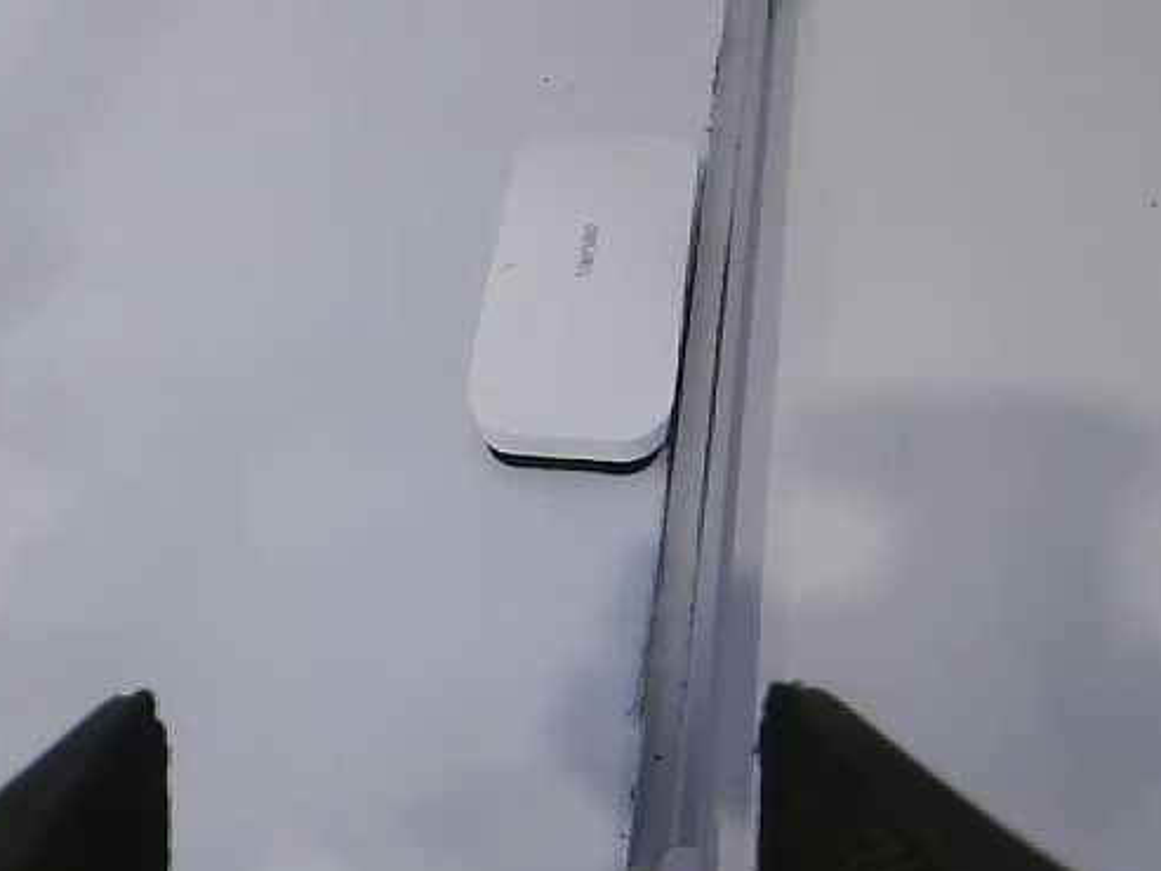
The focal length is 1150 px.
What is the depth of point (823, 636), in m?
0.320
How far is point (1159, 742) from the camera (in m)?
0.294
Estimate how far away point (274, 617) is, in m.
0.337
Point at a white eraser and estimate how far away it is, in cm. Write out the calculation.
Pixel: (580, 330)
Edges: (489, 288), (683, 309)
Apparent size = √((683 - 489)² + (309 - 288)²) = 195 px
Real size ≈ 6.4 cm
Distance from the camera = focal length · real size / apparent size = 1150 · 6.4 / 195 = 37.7 cm
